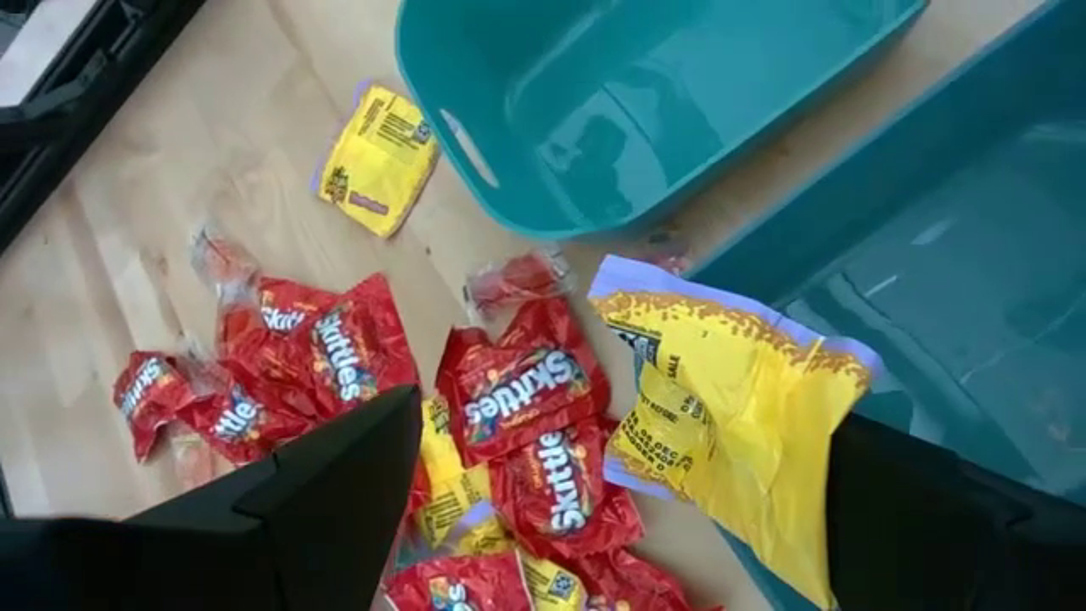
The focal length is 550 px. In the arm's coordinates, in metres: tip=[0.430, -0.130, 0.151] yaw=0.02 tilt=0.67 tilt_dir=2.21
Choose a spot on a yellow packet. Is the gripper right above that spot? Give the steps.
Yellow packet: at (730, 433)
Going straight down, the gripper lands at: (626, 405)
Offset right in the picture ≈ 0.025 m
Offset up in the picture ≈ -0.004 m
Picture right, in the arm's axes = (cos(yaw), sin(yaw)) = (cos(0.02), sin(0.02)) = (1.000, 0.020)
Picture up, in the arm's axes = (-sin(yaw), cos(yaw)) = (-0.020, 1.000)
Move = offset right * picture right + offset up * picture up = 0.025 * (1.000, 0.020) + (-0.004) * (-0.020, 1.000) = (0.025, -0.004) m
Goal = tip + move = (0.430, -0.130) + (0.025, -0.004) = (0.455, -0.134) m
Length of the move = sqrt(0.025^2 + (-0.004)^2) = 0.025 m
Lined up (within 0.02 m)? 0.025 >= 0.02, so no
